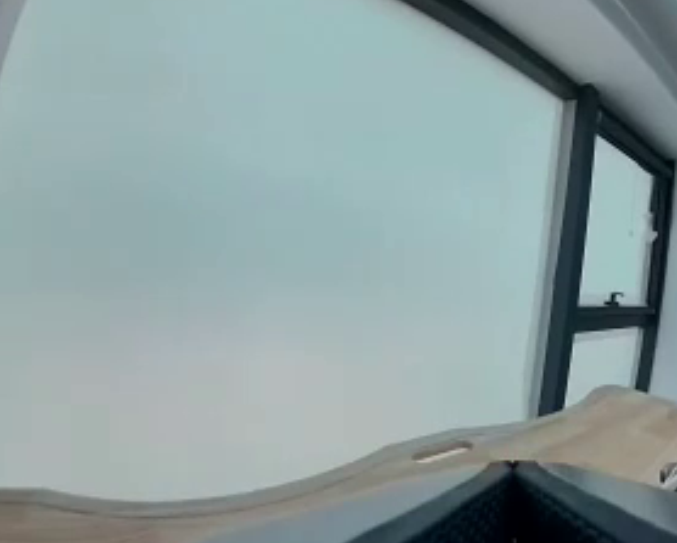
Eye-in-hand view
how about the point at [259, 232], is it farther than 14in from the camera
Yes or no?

yes

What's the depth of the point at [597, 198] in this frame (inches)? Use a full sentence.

In this image, the depth of the point at [597, 198] is roughly 47.9in.

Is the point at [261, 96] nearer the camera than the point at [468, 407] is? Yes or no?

yes

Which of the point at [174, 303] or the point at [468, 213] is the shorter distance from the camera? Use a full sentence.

In the comparison between the point at [174, 303] and the point at [468, 213], the closer to the camera is the point at [174, 303].

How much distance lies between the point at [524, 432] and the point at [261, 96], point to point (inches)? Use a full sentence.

The distance from the point at [524, 432] to the point at [261, 96] is 35.4in.

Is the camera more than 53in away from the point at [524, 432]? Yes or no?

no

